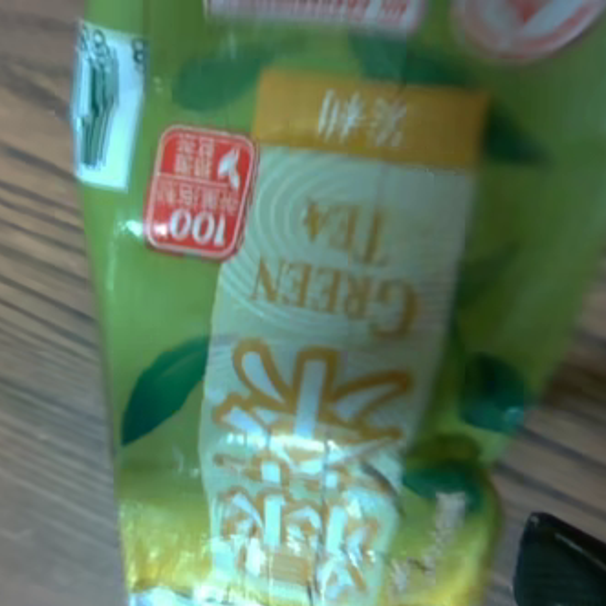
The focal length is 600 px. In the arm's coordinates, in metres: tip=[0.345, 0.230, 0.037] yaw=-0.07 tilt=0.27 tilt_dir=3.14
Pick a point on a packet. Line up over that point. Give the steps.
Packet: at (354, 156)
Going straight down, the gripper lands at: (224, 545)
Offset right in the picture ≈ 0.014 m
Offset up in the picture ≈ 0.060 m
Picture right, in the arm's axes = (cos(yaw), sin(yaw)) = (cos(-0.07), sin(-0.07)) = (0.998, -0.070)
Picture up, in the arm's axes = (-sin(yaw), cos(yaw)) = (0.070, 0.998)
Move = offset right × picture right + offset up × picture up = 0.014 × (0.998, -0.070) + 0.060 × (0.070, 0.998) = (0.018, 0.059) m
Target = tip + move = (0.345, 0.230) + (0.018, 0.059) = (0.363, 0.289) m
Length of the move = √(0.018² + 0.059²) = 0.062 m
Already lined up (within 0.02 m)? 0.062 ≥ 0.02, so no
